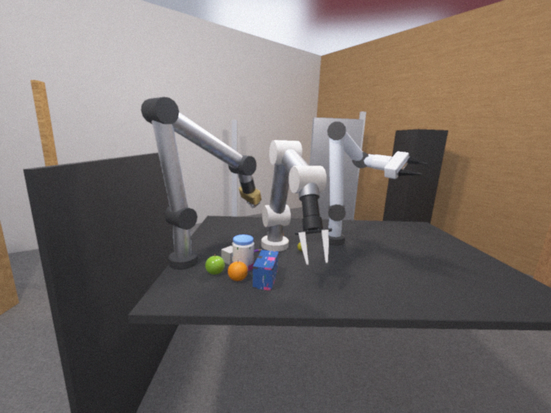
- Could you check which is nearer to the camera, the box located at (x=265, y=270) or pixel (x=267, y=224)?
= box located at (x=265, y=270)
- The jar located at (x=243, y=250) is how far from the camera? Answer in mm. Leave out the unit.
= 929
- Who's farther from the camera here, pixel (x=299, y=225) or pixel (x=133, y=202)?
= pixel (x=299, y=225)
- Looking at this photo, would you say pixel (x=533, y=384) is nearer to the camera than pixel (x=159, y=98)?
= Nope.
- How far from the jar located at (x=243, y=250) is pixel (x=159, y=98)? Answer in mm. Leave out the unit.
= 549
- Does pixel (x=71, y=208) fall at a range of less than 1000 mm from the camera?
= Yep.
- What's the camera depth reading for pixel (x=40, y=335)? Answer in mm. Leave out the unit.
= 1551
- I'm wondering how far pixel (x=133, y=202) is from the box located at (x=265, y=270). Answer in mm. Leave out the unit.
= 626
